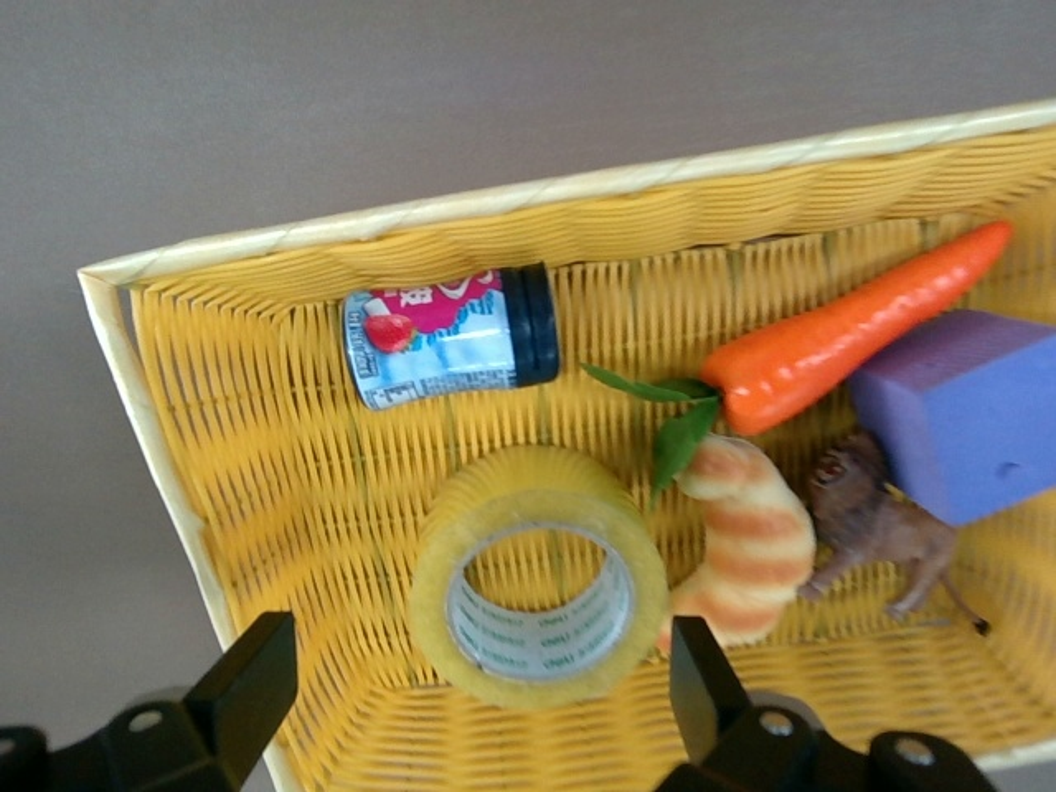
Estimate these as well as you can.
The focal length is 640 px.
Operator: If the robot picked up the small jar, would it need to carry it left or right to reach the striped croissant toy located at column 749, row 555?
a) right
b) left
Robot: a) right
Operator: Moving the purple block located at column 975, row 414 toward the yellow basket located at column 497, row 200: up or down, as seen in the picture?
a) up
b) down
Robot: a) up
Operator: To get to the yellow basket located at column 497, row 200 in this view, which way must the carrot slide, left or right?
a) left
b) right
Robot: a) left
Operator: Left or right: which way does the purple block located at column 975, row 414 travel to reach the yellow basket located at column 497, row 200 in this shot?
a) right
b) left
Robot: b) left
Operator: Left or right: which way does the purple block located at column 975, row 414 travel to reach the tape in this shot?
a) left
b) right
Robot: a) left
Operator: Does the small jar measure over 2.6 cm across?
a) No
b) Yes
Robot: b) Yes
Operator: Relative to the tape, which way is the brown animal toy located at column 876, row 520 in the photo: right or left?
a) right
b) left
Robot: a) right
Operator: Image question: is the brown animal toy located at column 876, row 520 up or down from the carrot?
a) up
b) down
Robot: b) down
